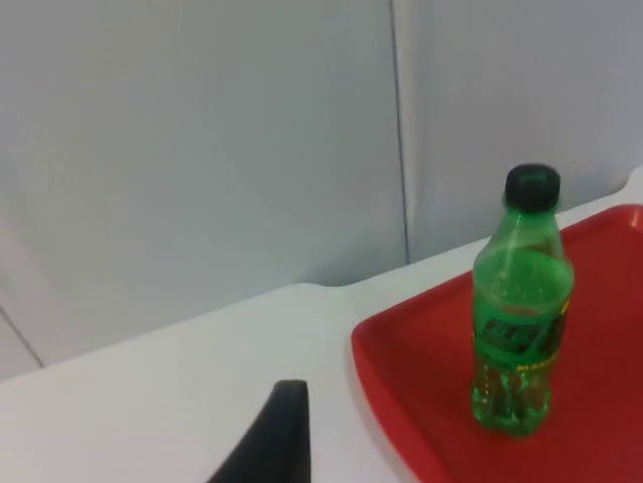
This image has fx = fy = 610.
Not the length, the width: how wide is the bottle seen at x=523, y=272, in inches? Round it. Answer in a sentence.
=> The bottle seen at x=523, y=272 is approximately 2 inches in width.
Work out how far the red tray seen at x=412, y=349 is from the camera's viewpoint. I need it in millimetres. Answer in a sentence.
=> From the viewpoint of this photo, the red tray seen at x=412, y=349 is 571 millimetres away.
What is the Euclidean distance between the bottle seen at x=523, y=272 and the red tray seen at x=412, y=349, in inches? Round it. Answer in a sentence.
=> The segment joining the bottle seen at x=523, y=272 and the red tray seen at x=412, y=349 has a length of 8 inches.
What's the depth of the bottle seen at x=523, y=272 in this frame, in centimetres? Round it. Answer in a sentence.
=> The bottle seen at x=523, y=272 appears at a camera distance of 38 centimetres.
